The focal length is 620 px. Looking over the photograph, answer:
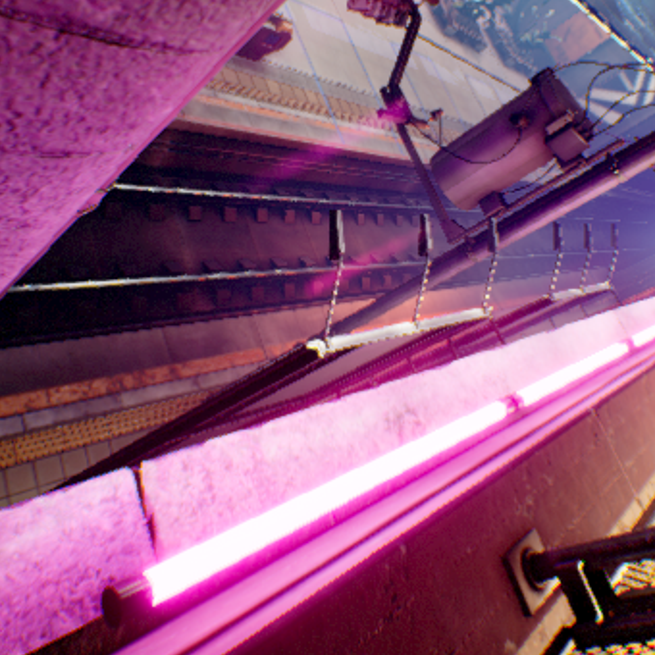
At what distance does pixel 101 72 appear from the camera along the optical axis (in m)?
1.21

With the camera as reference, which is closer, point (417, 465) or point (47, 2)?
point (47, 2)

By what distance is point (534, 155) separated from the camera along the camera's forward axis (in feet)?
20.3

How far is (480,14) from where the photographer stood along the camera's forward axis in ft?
92.6

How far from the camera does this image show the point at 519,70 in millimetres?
33486

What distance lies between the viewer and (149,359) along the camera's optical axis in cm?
1009

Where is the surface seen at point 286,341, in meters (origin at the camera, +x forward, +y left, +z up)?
(12.33, 0.78, -0.16)

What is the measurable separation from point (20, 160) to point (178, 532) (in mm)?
1501

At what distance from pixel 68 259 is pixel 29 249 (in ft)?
32.5

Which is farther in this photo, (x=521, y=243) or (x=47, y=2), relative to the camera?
(x=521, y=243)

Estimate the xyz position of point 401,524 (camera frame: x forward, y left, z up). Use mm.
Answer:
(2245, -258, -637)

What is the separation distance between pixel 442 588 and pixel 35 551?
4.11ft

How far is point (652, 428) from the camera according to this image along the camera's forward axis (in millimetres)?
3966

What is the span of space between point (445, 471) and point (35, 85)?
2720 mm

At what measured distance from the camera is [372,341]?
513 centimetres

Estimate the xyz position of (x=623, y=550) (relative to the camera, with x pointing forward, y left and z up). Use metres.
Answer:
(2.16, -0.97, -0.70)

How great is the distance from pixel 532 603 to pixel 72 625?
4.93 feet

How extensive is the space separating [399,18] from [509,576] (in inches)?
284

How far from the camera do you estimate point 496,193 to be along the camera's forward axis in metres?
6.80

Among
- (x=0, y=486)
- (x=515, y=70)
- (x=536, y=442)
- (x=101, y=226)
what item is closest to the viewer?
(x=536, y=442)

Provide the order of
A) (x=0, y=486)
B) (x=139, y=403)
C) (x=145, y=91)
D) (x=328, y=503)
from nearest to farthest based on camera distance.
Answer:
(x=145, y=91)
(x=328, y=503)
(x=0, y=486)
(x=139, y=403)

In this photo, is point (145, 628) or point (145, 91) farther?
point (145, 628)

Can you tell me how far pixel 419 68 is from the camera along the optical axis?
76.0ft
